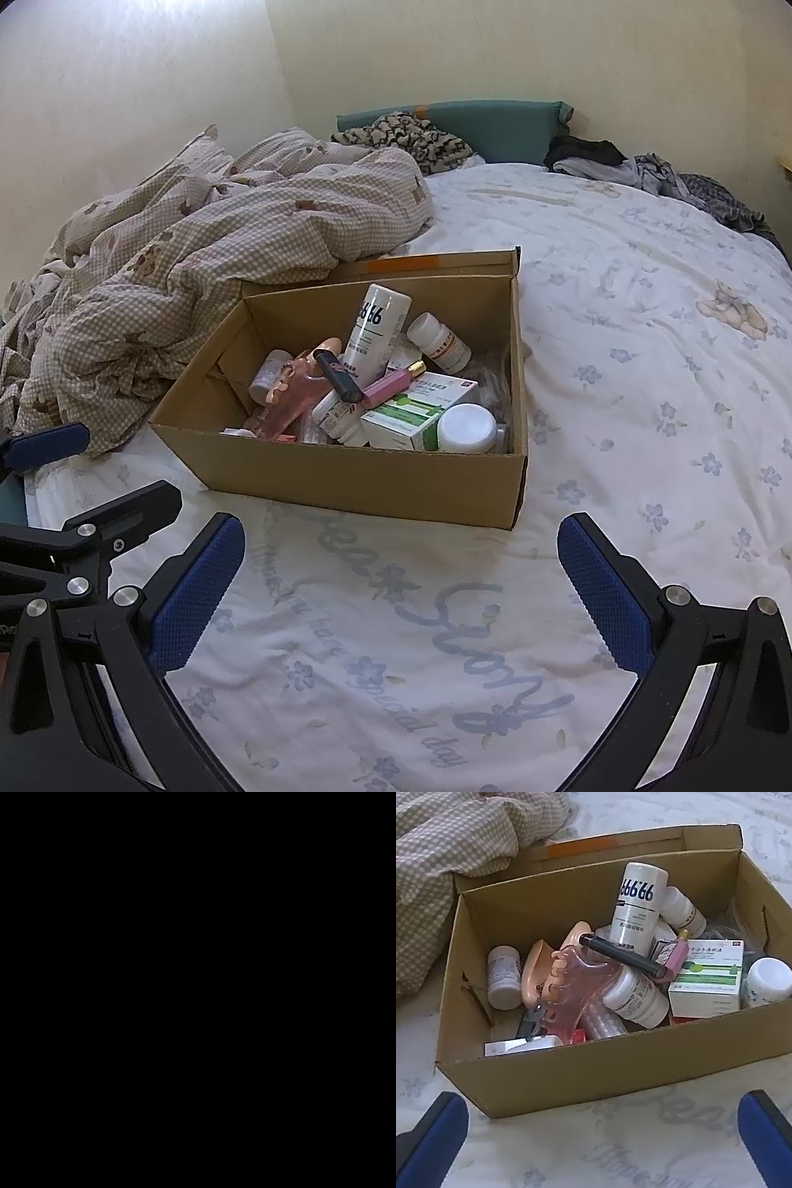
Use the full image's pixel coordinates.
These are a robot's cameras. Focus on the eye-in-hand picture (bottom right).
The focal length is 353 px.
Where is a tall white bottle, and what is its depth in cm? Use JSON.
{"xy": [639, 904], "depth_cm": 29.2}
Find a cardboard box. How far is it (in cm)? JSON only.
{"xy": [636, 1067], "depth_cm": 23.5}
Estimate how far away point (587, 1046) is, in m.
0.203
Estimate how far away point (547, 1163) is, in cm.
24.0
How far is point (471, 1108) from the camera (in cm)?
27.0
